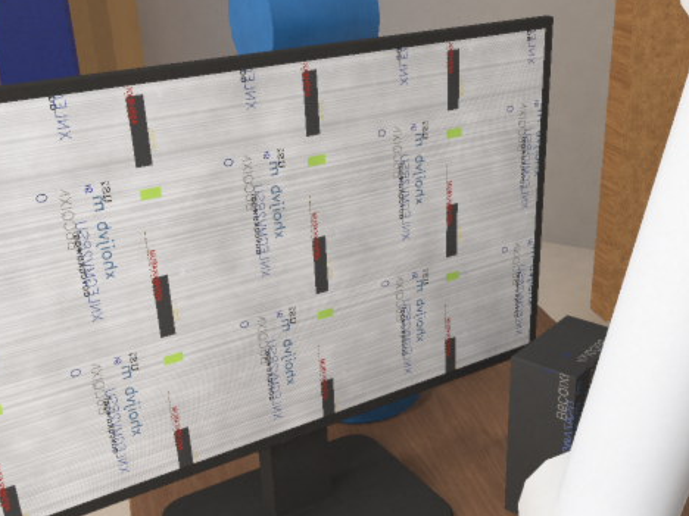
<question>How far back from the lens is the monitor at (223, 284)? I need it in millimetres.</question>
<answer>688</answer>
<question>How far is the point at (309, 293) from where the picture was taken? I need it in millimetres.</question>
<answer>730</answer>
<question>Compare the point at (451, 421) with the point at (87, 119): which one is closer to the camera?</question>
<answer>point at (87, 119)</answer>
